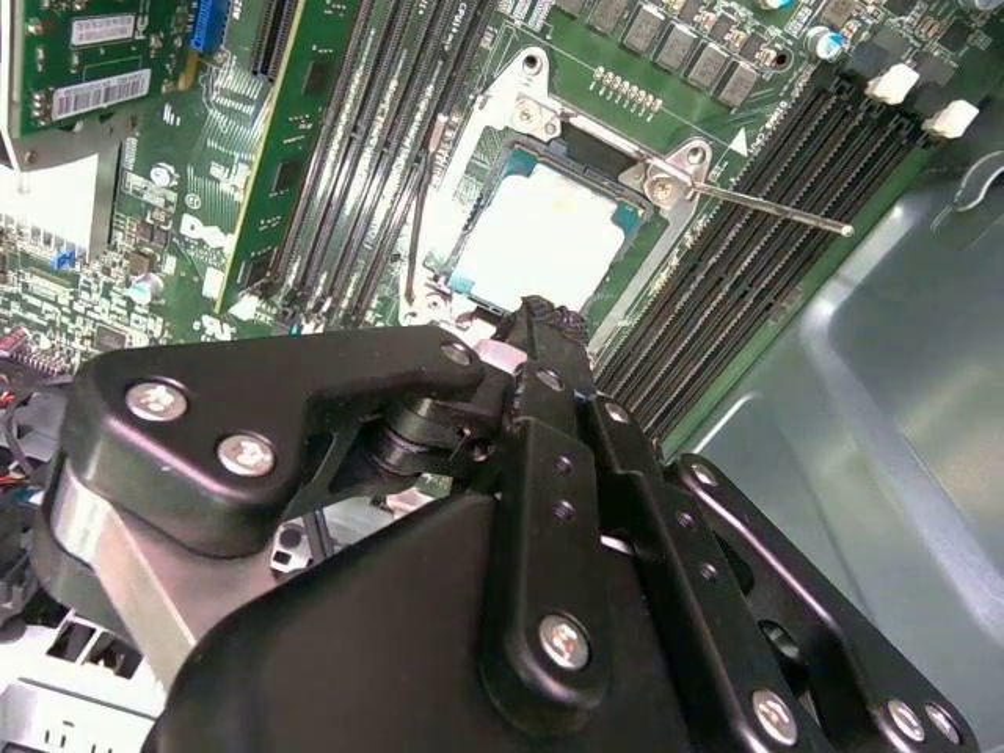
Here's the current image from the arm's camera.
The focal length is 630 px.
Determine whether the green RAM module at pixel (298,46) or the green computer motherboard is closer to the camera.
the green RAM module

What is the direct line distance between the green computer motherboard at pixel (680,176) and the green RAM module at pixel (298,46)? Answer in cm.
11.1 centimeters

